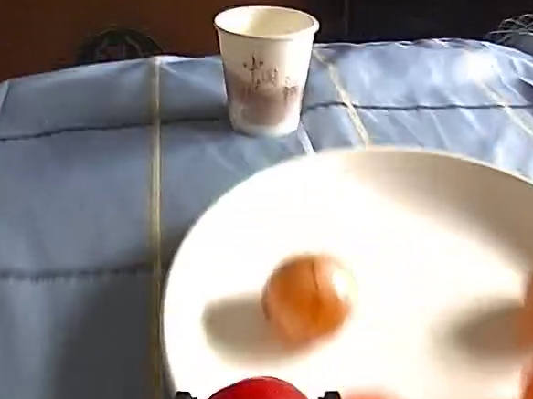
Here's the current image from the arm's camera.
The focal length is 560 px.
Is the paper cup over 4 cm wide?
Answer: Yes
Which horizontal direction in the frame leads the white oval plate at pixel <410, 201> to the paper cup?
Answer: left
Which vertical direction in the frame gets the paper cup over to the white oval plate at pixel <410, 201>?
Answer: down
